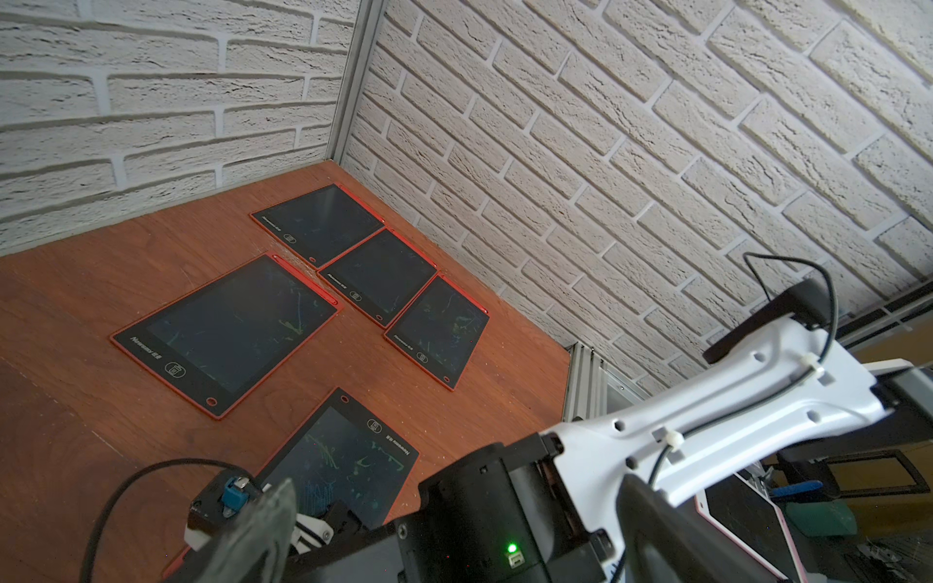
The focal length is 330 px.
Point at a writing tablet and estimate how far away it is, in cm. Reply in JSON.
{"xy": [215, 341], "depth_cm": 39.8}
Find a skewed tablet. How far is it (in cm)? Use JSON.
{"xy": [322, 221], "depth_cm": 60.8}
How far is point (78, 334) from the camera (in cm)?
34.0
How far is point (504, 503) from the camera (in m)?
0.171
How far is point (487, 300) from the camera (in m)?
0.710
